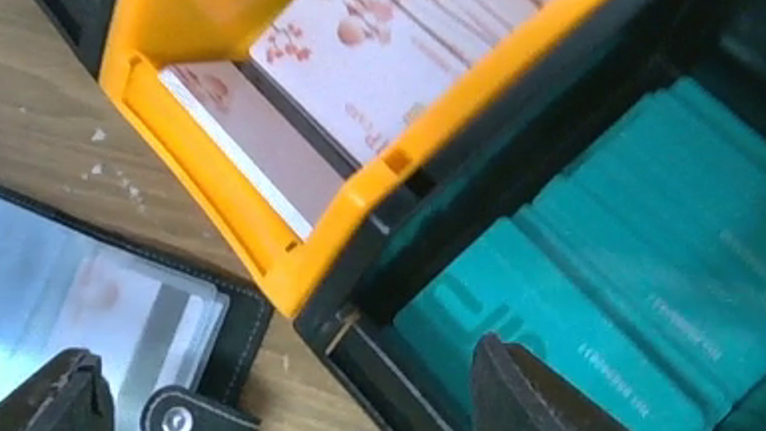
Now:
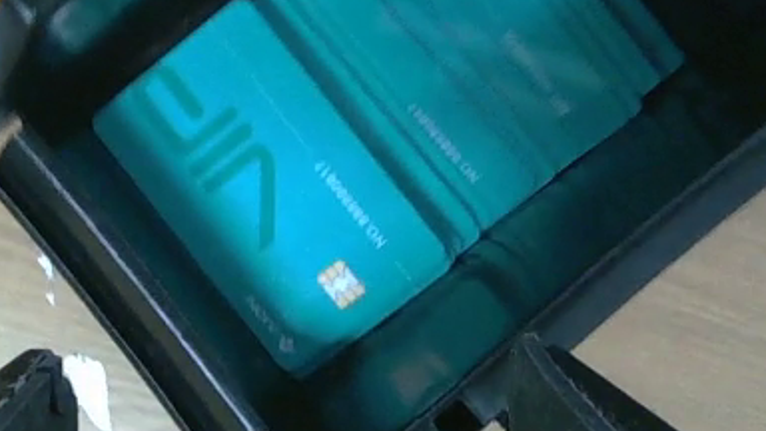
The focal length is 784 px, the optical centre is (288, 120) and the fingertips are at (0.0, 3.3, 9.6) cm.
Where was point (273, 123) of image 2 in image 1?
[540, 315]
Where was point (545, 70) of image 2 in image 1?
[764, 262]
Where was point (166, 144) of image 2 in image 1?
[453, 335]
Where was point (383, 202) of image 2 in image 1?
[642, 377]
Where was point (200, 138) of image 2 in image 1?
[481, 329]
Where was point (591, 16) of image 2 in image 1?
out of view
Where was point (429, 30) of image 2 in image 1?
[658, 236]
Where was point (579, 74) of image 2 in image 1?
out of view
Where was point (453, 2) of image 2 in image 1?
[674, 213]
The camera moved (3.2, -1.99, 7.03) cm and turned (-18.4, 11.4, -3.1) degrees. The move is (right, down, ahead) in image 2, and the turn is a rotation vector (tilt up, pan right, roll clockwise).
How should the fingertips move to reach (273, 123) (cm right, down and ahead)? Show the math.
Same point in image 1: (540, 315)
Lens distortion: small
Without the rotation = (540, 315) rotated by (18.4, -11.4, 3.1) degrees = (367, 64)
Shift in x = 367 - 273 = 94 px
Pixels from centre = 367 - 288 = 79 px
Depth = (focal length * move right - pixels from centre * move ahead) / shift = (784 * 3.2 - 79 * 7.03) / 94 = (2508.8 - 555.37) / 94 = 1953.43 / 94 = 20.8 cm
Right of the camera = (x - centre x) * depth / focal length = (273 - 288) * 20.8 / 784 = -0.4 cm
Down from the camera = (y - centre y) * depth / focal length = (123 - 120) * 20.8 / 784 = 0.1 cm
Offset = (right, down, depth) - fingertips = (-0.4, 0.1, 20.8) - (0.0, 3.3, 9.6) = (-0.4, -3.2, 11.2) cm
Is that point where the fingertips would close? no
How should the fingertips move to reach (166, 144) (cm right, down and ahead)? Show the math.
Same point in image 1: (453, 335)
Lens distortion: small
Without the rotation = (453, 335) rotated by (18.4, -11.4, 3.1) degrees = (286, 80)
Shift in x = 286 - 166 = 120 px
Pixels from centre = 286 - 288 = -2 px
Depth = (focal length * move right - pixels from centre * move ahead) / shift = (784 * 3.2 - (-2) * 7.03) / 120 = (2508.8 - (-14.06)) / 120 = 2522.86 / 120 = 21.0 cm
Right of the camera = (x - centre x) * depth / focal length = (166 - 288) * 21.0 / 784 = -3.3 cm
Down from the camera = (y - centre y) * depth / focal length = (144 - 120) * 21.0 / 784 = 0.6 cm
Offset = (right, down, depth) - fingertips = (-3.3, 0.6, 21.0) - (0.0, 3.3, 9.6) = (-3.3, -2.7, 11.4) cm
Is that point where the fingertips would close? no
